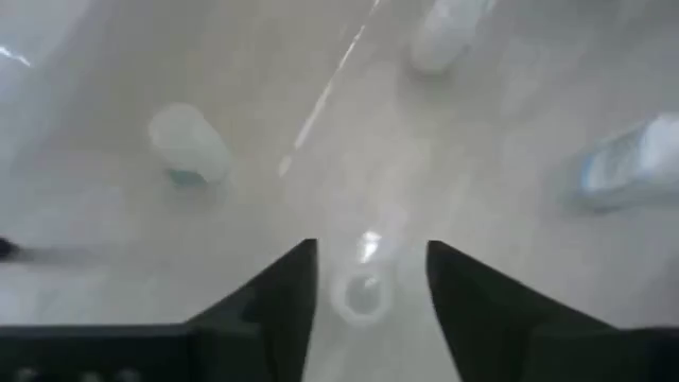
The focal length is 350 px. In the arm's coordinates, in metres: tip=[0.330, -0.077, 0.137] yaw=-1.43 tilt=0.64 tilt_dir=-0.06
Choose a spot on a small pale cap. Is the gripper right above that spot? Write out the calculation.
Small pale cap: pixel (362, 294)
Going straight down, the gripper lands at: (330, 273)
Offset right in the image ≈ 0.021 m
Offset up in the image ≈ -0.013 m
Image right, in the arm's axes = (cos(yaw), sin(yaw)) = (cos(-1.43), sin(-1.43)) = (0.140, -0.990)
Image up, in the arm's axes = (-sin(yaw), cos(yaw)) = (0.990, 0.140)
Move = offset right * image right + offset up * image up = 0.021 * (0.140, -0.990) + (-0.013) * (0.990, 0.140) = (-0.010, -0.023) m
New position = tip + move = (0.330, -0.077) + (-0.010, -0.023) = (0.320, -0.100) m
Length of the move = sqrt((-0.010)^2 + (-0.023)^2) = 0.025 m
Lined up (within 0.02 m)? 0.025 >= 0.02, so no
